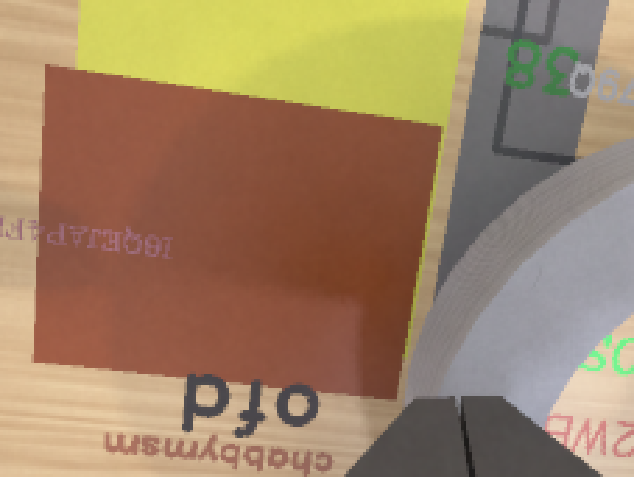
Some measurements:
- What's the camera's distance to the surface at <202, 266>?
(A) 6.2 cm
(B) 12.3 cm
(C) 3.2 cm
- B
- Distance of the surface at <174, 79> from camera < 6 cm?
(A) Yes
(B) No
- B
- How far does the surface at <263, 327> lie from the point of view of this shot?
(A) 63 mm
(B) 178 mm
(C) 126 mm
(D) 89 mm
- C
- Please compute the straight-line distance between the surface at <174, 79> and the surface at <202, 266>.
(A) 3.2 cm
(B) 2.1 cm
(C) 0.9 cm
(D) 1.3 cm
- A
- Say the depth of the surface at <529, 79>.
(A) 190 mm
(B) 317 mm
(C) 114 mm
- C
